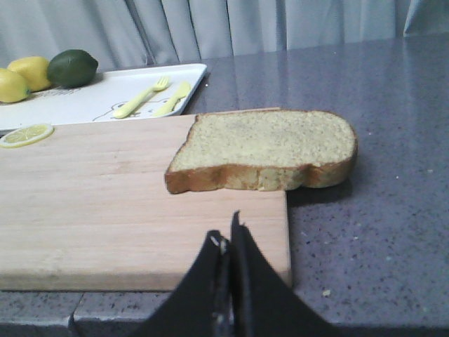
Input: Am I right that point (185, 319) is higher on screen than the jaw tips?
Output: no
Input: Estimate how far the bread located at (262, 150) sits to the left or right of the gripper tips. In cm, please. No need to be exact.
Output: right 3
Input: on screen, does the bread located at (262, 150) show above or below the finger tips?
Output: above
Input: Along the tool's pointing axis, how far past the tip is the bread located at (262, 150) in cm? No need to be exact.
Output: 16
